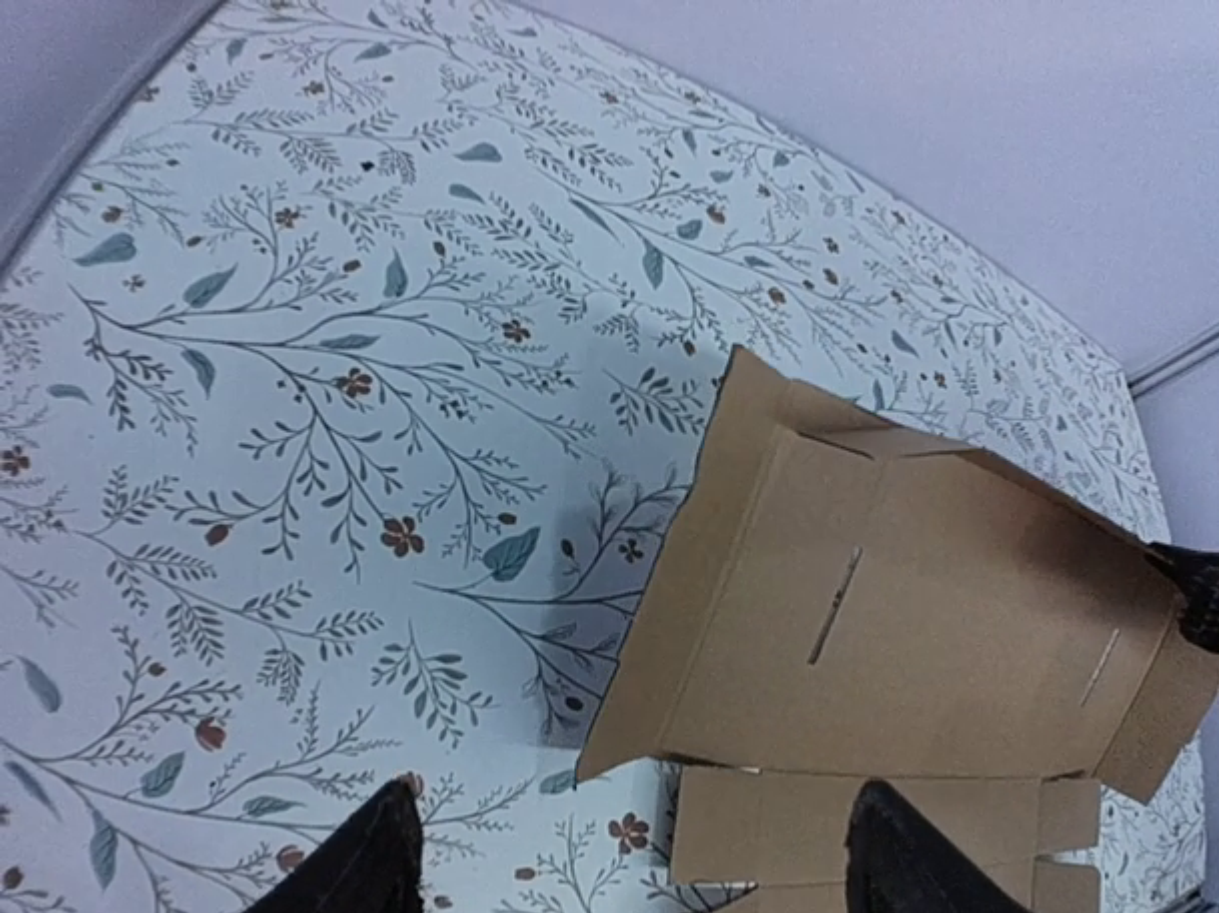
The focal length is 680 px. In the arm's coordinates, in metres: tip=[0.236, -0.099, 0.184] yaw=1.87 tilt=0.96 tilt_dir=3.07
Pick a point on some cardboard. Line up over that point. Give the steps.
Cardboard: pixel (877, 601)
Where the gripper would land: (420, 777)
Error right in the picture ≈ 0.191 m
Error up in the picture ≈ 0.080 m
Picture right, in the arm's axes = (cos(yaw), sin(yaw)) = (cos(1.87), sin(1.87)) = (-0.295, 0.956)
Picture up, in the arm's axes = (-sin(yaw), cos(yaw)) = (-0.956, -0.295)
Move = error right · picture right + error up · picture up = 0.191 · (-0.295, 0.956) + 0.080 · (-0.956, -0.295) = (-0.133, 0.159) m
New position = tip + move = (0.236, -0.099) + (-0.133, 0.159) = (0.103, 0.060) m
Distance to move = √((-0.133)² + 0.159²) = 0.207 m
Already lined up (within 0.02 m)? 0.207 ≥ 0.02, so no
